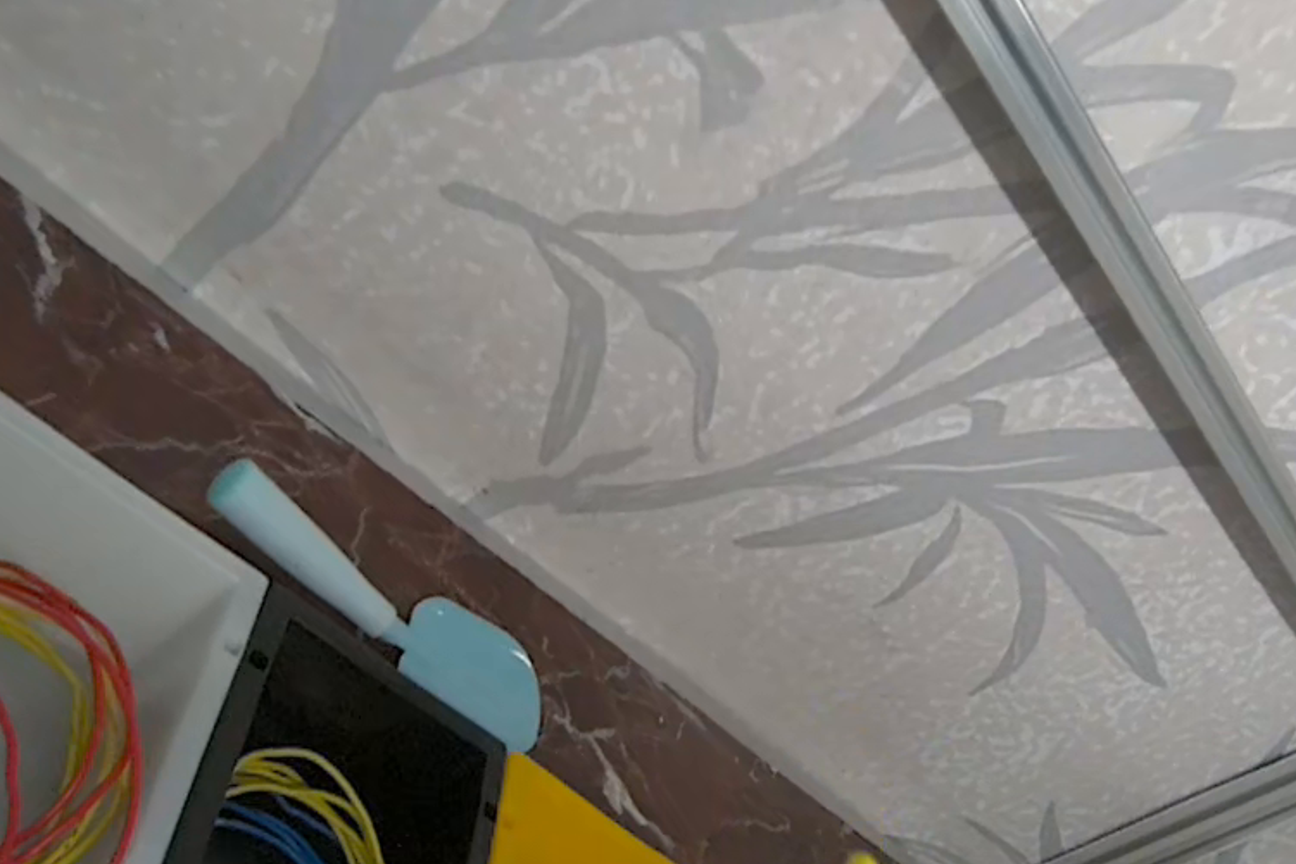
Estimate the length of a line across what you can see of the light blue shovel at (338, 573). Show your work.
Real size ~ 20.0 cm
Endpoints: (212, 485), (539, 713)
Size in pixels = sqrt((539 - 212)**2 + (713 - 485)**2) = 399 px
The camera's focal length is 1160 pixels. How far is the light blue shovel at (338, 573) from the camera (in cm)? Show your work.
Depth = focal length * real size / size in pixels = 1160 * 20.0 / 399 = 58.1 cm
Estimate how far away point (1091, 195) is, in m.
0.570
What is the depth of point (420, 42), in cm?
53.7
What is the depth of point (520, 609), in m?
0.684
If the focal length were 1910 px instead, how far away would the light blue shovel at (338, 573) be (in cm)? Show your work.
Depth = focal length * real size / size in pixels = 1910 * 20.0 / 399 = 95.7 cm
